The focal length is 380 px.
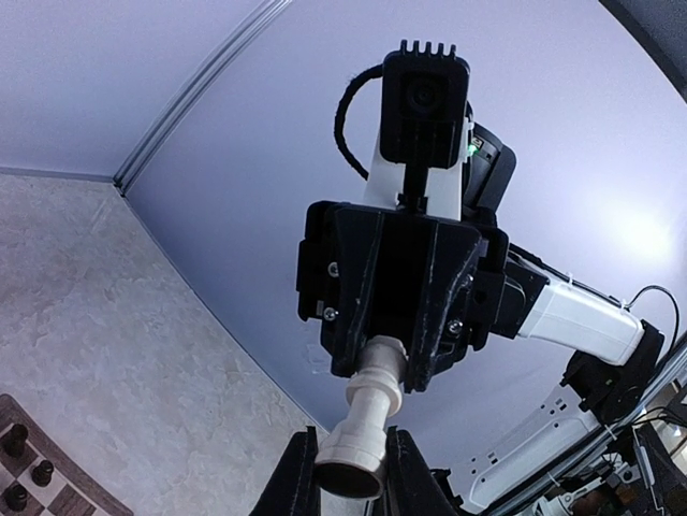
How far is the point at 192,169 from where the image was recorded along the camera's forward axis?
662 mm

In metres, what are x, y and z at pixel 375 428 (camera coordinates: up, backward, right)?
(-0.040, -0.083, 0.007)

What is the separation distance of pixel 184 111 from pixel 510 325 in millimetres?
664

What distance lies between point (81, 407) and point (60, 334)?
87 millimetres

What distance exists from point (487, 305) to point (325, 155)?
1.631ft

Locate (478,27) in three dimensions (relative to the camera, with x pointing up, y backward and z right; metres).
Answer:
(0.403, -0.550, 0.232)

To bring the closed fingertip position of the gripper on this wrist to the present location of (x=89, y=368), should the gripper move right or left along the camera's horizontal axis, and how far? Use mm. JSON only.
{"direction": "left", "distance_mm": 268}

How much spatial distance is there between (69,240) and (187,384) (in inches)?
10.00

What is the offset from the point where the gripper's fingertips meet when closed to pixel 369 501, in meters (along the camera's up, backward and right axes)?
(-0.326, -0.413, 0.037)

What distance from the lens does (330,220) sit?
0.17 meters

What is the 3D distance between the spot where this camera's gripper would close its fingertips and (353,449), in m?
0.02

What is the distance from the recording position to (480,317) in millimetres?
172

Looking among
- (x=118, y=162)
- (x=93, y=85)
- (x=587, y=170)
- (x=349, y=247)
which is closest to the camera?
(x=349, y=247)

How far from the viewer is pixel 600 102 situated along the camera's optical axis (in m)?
0.53

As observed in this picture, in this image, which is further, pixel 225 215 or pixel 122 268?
pixel 225 215

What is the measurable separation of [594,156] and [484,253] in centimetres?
54.2

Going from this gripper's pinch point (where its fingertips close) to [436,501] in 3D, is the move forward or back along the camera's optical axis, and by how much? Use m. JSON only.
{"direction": "back", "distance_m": 0.034}

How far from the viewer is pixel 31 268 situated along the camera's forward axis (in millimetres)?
335

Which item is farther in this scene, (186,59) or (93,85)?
(186,59)

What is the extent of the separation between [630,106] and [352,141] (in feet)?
1.71

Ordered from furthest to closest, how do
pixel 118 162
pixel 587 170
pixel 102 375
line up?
1. pixel 118 162
2. pixel 587 170
3. pixel 102 375

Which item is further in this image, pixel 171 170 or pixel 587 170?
pixel 171 170

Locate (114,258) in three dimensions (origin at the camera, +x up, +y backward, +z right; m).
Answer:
(0.000, -0.483, -0.335)

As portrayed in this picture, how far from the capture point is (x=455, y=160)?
0.516 feet

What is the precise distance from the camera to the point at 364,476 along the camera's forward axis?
0.235 ft

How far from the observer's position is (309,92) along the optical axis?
613mm

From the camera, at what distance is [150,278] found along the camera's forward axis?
0.53 meters
